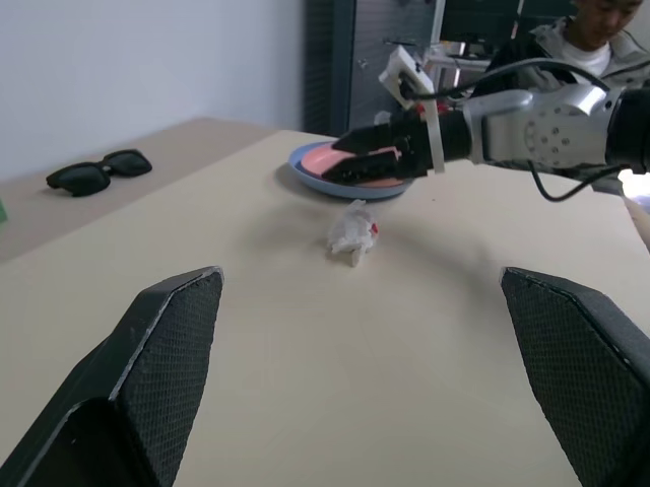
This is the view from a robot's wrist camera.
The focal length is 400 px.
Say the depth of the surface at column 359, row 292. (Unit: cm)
35.6 cm.
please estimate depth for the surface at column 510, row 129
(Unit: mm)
346 mm.
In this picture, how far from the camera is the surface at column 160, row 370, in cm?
6.8 cm.
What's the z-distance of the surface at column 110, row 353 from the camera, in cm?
6.2 cm.
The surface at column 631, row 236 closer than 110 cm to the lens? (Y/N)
Y.
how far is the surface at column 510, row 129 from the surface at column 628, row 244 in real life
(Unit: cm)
24.0 cm.
